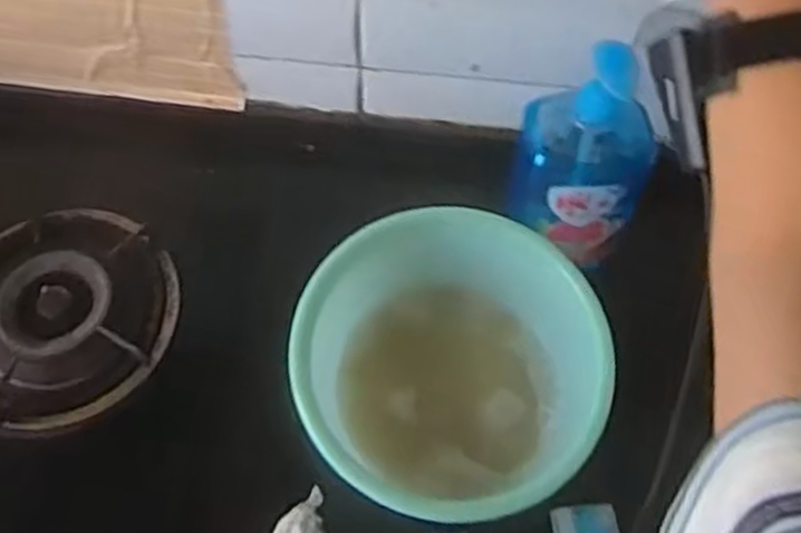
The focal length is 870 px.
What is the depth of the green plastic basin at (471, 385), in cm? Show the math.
Edges: (287, 364), (616, 364)
True size ≈ 28.6 cm
Apparent size = 616 - 287 = 329 px
Depth = focal length * true size / apparent size = 870 * 28.6 / 329 = 75.6 cm
